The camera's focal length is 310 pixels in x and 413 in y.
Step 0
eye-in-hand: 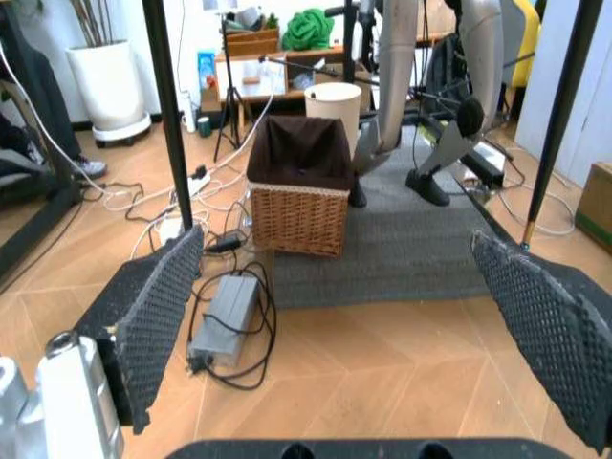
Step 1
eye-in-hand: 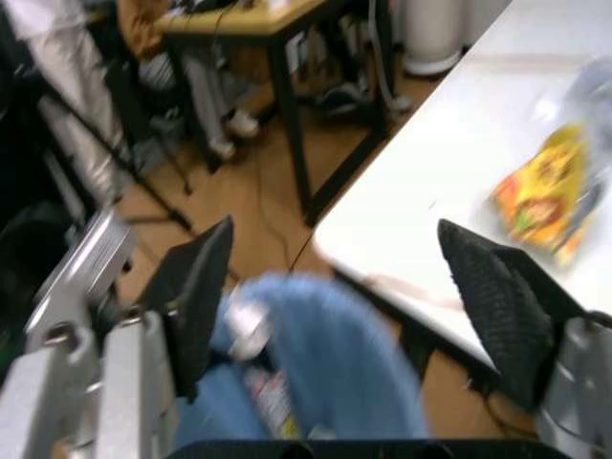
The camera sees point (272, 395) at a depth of 304 millimetres.
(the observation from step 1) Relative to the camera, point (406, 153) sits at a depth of 403 millimetres.
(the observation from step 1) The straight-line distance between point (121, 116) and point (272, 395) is 2026 millimetres.
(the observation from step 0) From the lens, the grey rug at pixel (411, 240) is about 1078 millimetres away.
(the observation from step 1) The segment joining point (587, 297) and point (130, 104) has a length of 2168 millimetres.
